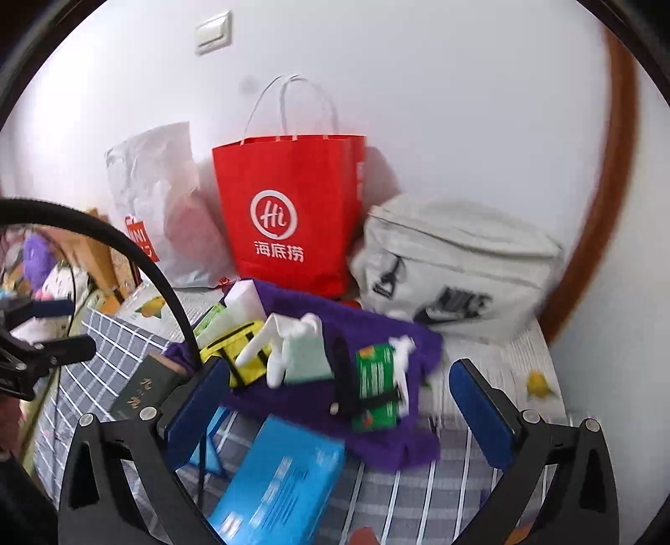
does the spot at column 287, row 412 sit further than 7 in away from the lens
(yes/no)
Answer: yes
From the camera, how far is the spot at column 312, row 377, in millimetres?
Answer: Estimated at 318 mm.
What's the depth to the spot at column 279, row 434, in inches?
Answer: Its depth is about 8.8 in.
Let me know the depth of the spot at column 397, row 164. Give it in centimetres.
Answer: Maybe 41.4 cm.
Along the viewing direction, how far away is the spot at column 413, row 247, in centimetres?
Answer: Its depth is about 35.4 cm.
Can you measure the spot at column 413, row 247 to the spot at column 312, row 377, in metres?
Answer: 0.226 m or so.
